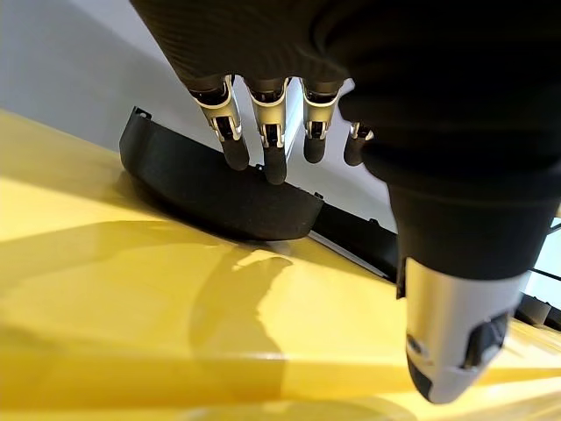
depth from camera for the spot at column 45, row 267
Roughly 7.9 centimetres.
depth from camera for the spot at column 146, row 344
Roughly 6.7 centimetres.
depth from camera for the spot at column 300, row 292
Roughly 14.6 centimetres.
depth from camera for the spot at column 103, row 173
Roughly 24.1 centimetres.
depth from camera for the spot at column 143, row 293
Roughly 8.7 centimetres.
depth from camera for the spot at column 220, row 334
Roughly 8.2 centimetres.
